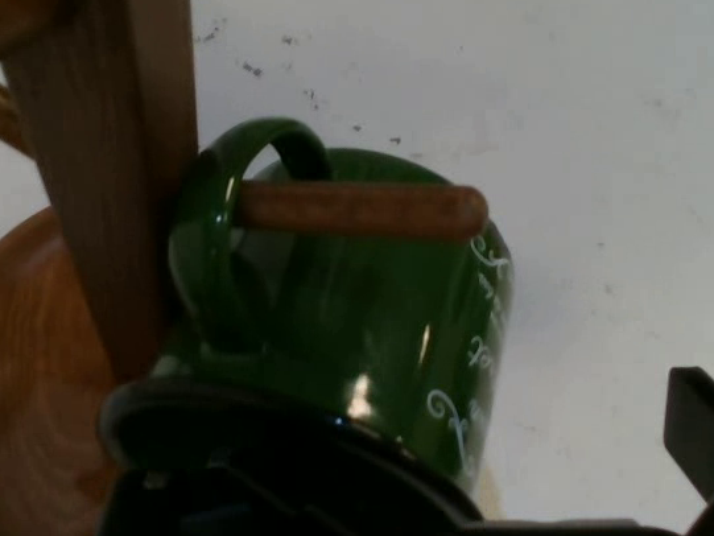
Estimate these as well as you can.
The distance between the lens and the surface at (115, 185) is 5.6 inches.
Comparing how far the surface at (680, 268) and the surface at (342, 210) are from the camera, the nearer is the surface at (342, 210).
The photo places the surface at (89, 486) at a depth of 10.3 inches.
